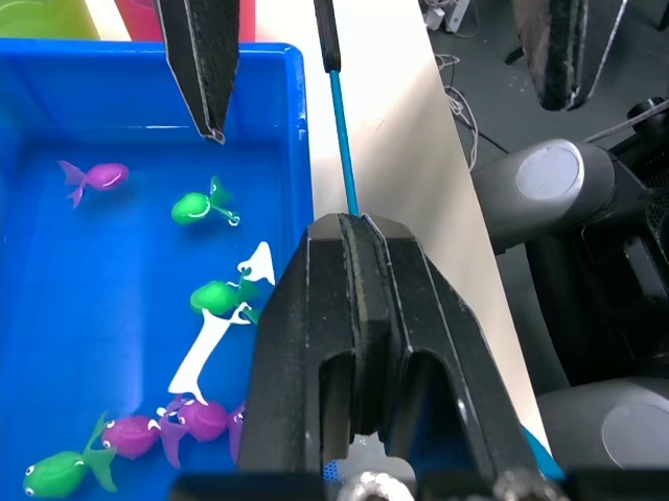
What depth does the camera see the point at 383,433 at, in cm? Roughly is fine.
About 7 cm.
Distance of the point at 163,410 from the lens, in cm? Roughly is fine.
About 20 cm.
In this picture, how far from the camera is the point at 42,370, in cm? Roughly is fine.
About 21 cm.
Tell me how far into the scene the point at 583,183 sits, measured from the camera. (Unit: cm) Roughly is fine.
About 39 cm.
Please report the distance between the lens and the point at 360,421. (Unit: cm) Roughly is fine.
About 6 cm.
